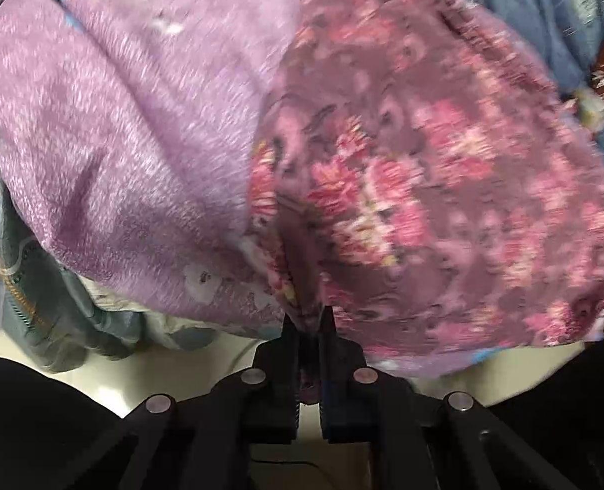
> How far away does the surface at (401, 459) sit from the point where this was shot, in centimetres? Number only.
4.9
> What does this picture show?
A black two-fingered gripper is pinching a piece of patterned fabric, with more cloth in several colours piled around it on a pale surface.
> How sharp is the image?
It is somewhat soft and blurry, especially toward the edges.
> What's the z-distance of the point at (133, 108) from the camera, in centimetres? Number only.
9.5
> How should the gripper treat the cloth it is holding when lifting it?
It should keep a firm pinch and lift slowly so the cloth doesn't slip or drag the other fabrics along.
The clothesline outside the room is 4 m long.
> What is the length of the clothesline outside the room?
The clothesline is 4 m long.
